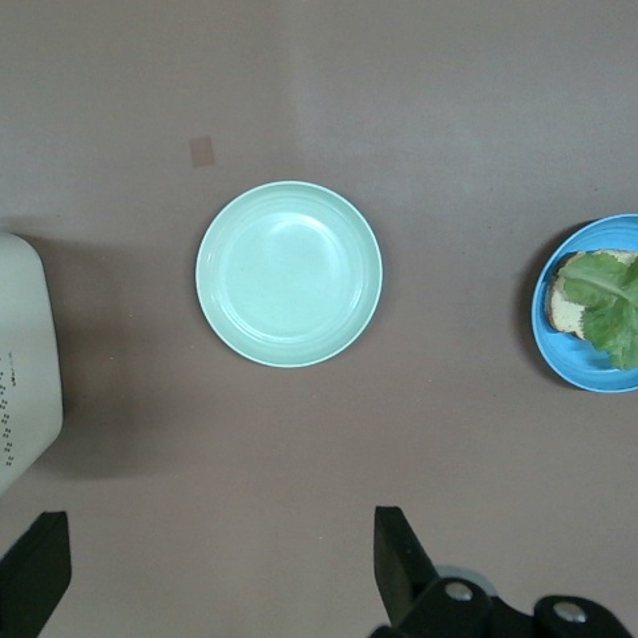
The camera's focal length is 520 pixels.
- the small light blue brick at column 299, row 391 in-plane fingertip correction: No small light blue brick visible
- lateral correction for the mint-green plate at column 287, row 271: Right
